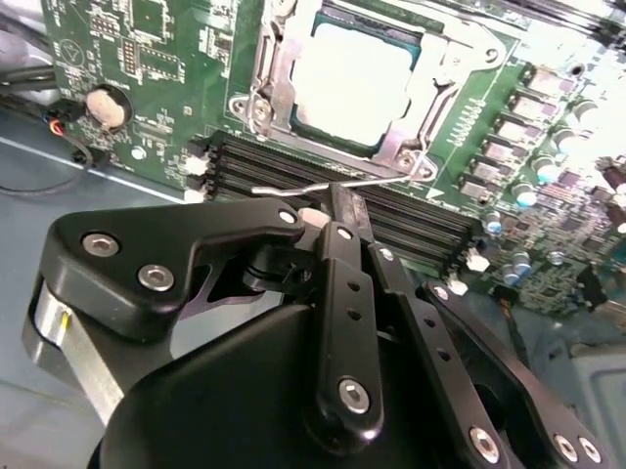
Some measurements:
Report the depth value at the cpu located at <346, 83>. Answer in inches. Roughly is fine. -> 6 in
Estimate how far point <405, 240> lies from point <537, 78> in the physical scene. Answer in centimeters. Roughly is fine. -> 10 cm
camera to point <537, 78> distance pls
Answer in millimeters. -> 144 mm
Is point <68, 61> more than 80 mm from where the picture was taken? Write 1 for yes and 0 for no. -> 1
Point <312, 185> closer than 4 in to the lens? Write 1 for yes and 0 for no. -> 0
